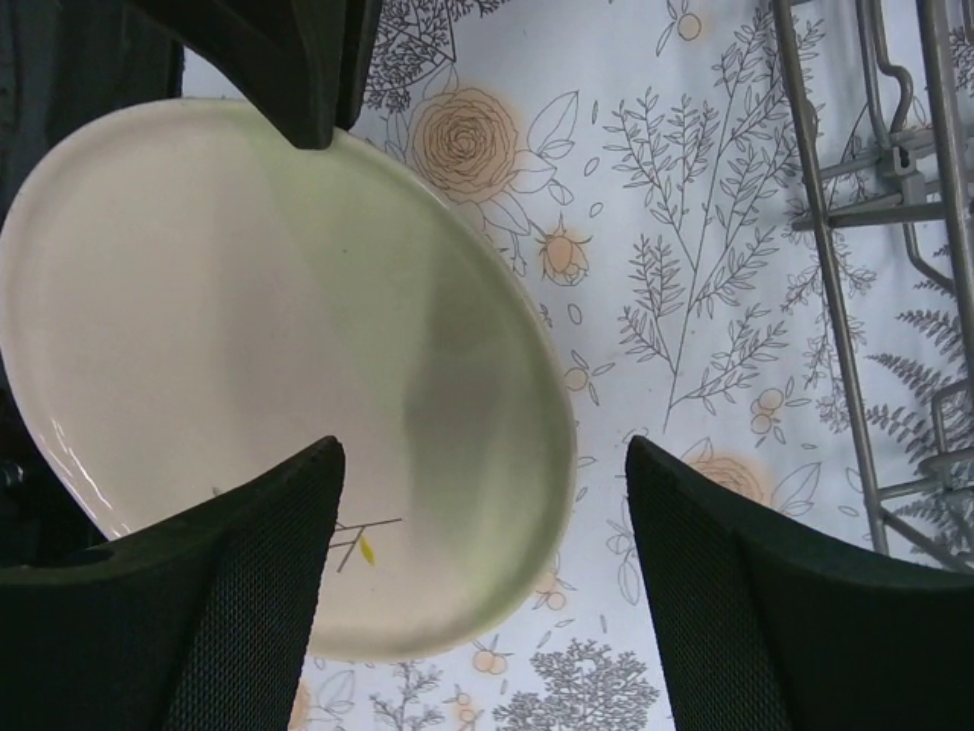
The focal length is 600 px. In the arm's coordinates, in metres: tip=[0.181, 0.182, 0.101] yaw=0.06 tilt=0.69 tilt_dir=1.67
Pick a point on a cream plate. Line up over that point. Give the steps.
Cream plate: at (229, 297)
Where the gripper would land: (486, 414)
Gap right in the image ~ -0.083 m
Gap up in the image ~ 0.034 m
Image right, in the arm's axes = (cos(yaw), sin(yaw)) = (cos(0.06), sin(0.06)) = (0.998, 0.060)
Image up, in the arm's axes = (-sin(yaw), cos(yaw)) = (-0.060, 0.998)
Move = gap right * image right + gap up * image up = -0.083 * (0.998, 0.060) + 0.034 * (-0.060, 0.998) = (-0.085, 0.029) m
Goal = tip + move = (0.181, 0.182) + (-0.085, 0.029) = (0.096, 0.211) m
Distance to move = sqrt((-0.085)**2 + 0.029**2) = 0.090 m
Lined up to begin with (within 0.02 m)? 0.090 >= 0.02, so no
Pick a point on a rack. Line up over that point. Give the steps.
Rack: at (904, 204)
Where the gripper would land: (486, 414)
Gap right in the image ~ 0.149 m
Gap up in the image ~ 0.067 m
Image right, in the arm's axes = (cos(yaw), sin(yaw)) = (cos(0.06), sin(0.06)) = (0.998, 0.060)
Image up, in the arm's axes = (-sin(yaw), cos(yaw)) = (-0.060, 0.998)
Move = gap right * image right + gap up * image up = 0.149 * (0.998, 0.060) + 0.067 * (-0.060, 0.998) = (0.145, 0.076) m
Goal = tip + move = (0.181, 0.182) + (0.145, 0.076) = (0.326, 0.258) m
Distance to move = sqrt(0.145**2 + 0.076**2) = 0.164 m
Lined up to begin with (within 0.02 m)? 0.164 >= 0.02, so no
